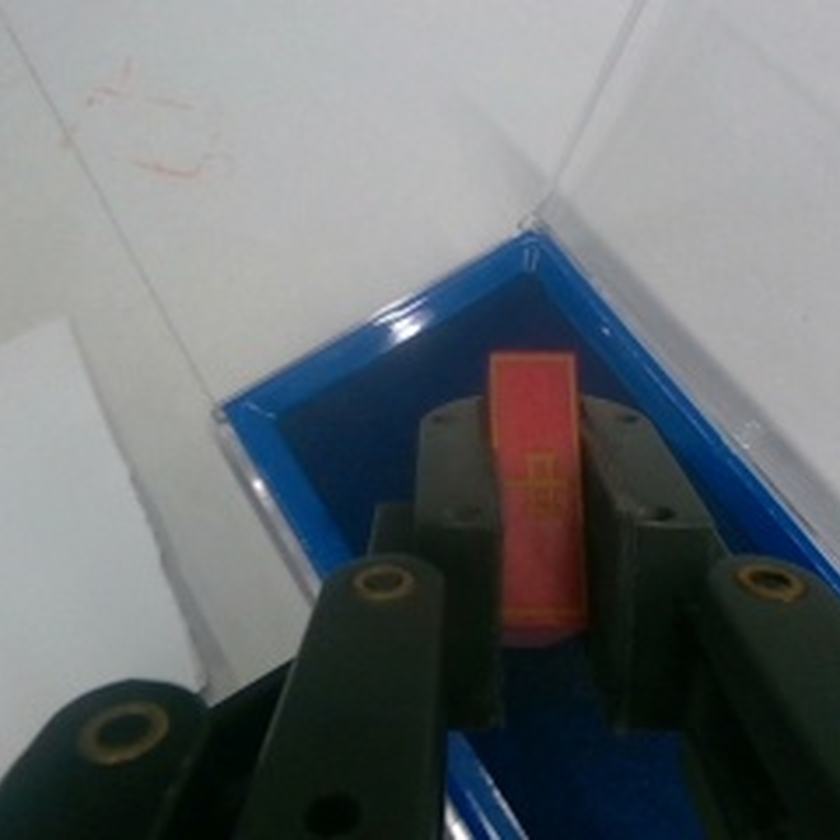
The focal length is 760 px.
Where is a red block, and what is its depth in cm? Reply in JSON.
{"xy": [530, 376], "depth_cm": 9.9}
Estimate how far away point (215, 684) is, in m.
0.154
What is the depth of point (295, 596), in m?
0.161
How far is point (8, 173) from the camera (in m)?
0.210
